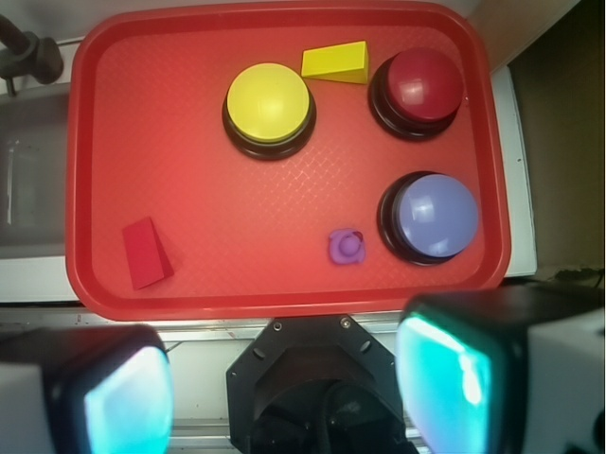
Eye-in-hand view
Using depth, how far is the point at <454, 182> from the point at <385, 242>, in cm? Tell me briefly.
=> Around 8.0 centimetres, point to point.
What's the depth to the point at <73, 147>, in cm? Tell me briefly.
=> Its depth is about 27.9 centimetres.
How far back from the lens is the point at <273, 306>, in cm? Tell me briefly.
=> I'd say 27.3 centimetres.
